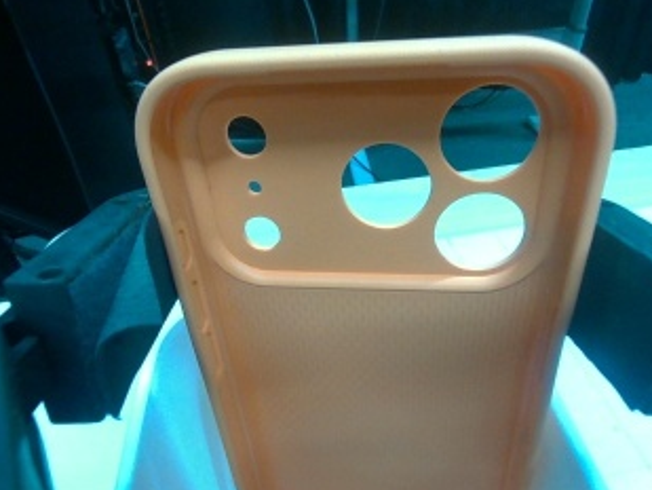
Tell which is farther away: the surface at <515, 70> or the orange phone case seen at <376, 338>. It's the orange phone case seen at <376, 338>.
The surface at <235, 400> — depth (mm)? The depth is 105 millimetres.
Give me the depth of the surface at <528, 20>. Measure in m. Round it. I'd estimate 1.55 metres.
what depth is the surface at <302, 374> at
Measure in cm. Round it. I'd estimate 10 centimetres.
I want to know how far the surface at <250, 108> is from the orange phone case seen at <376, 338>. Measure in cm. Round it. ~5 centimetres
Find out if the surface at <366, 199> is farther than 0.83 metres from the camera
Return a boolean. false
